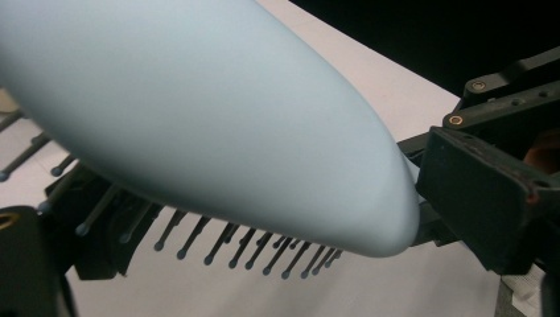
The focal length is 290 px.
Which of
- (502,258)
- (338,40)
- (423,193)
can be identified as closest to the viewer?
(502,258)

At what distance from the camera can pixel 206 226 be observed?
19.1 cm

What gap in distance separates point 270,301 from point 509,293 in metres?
0.180

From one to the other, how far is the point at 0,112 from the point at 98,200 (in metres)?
0.211

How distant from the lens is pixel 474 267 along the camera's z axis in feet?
0.741

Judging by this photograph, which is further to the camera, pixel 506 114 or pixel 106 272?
pixel 506 114

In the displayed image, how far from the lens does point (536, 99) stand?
4.65 inches

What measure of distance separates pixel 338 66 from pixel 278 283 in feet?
0.987

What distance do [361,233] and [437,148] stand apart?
0.030 metres

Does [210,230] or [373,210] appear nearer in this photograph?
[373,210]

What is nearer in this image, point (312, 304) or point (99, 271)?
point (99, 271)

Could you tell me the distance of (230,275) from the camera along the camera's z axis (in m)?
0.174

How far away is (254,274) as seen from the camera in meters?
0.179

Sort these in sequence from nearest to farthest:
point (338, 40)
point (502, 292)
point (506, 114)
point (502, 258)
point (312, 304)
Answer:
point (502, 258)
point (506, 114)
point (312, 304)
point (502, 292)
point (338, 40)

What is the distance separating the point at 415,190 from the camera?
8.4 cm

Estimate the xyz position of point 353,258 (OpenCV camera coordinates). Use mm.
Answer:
(52, 71, 204)

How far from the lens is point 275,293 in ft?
0.572

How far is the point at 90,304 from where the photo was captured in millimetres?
147

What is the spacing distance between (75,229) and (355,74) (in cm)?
37.4

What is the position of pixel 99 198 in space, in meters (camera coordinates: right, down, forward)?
(-0.043, 0.010, 0.068)

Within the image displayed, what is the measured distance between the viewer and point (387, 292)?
7.62 inches

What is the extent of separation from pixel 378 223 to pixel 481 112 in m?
0.089

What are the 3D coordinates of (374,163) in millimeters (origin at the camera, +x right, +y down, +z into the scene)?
(24, 1, 73)
